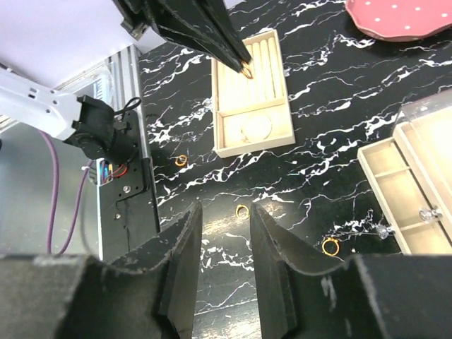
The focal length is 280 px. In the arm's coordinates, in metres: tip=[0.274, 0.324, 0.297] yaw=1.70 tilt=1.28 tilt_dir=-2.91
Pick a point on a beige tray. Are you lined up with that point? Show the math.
Beige tray: pixel (251, 109)
Where the gripper would land if it went straight down: (291, 257)
Gap right in the image ≈ -0.045 m
Gap up in the image ≈ 0.255 m
Image right, in the arm's axes = (cos(yaw), sin(yaw)) = (cos(1.70), sin(1.70)) = (-0.129, 0.992)
Image up, in the arm's axes = (-sin(yaw), cos(yaw)) = (-0.992, -0.129)
Move = gap right × image right + gap up × image up = -0.045 × (-0.129, 0.992) + 0.255 × (-0.992, -0.129) = (-0.247, -0.078) m
Goal = tip + move = (0.274, 0.324) + (-0.247, -0.078) = (0.027, 0.246) m
Distance to move = √((-0.247)² + (-0.078)²) = 0.259 m
Lined up (within 0.02 m)? 0.259 ≥ 0.02, so no
